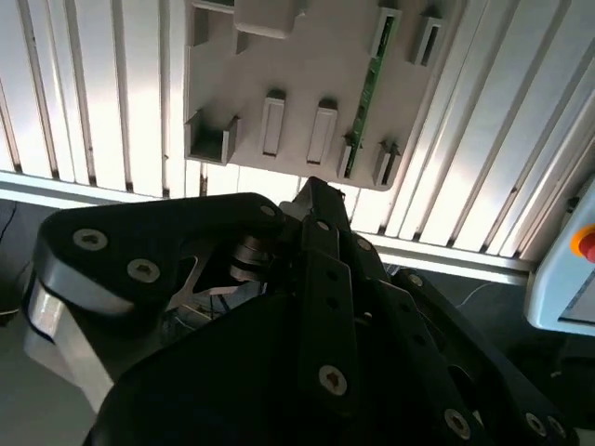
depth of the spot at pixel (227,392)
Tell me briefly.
It's roughly 62 mm from the lens.

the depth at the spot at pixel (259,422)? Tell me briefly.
It's 60 mm away.

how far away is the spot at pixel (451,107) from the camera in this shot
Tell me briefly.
It's 334 mm away.

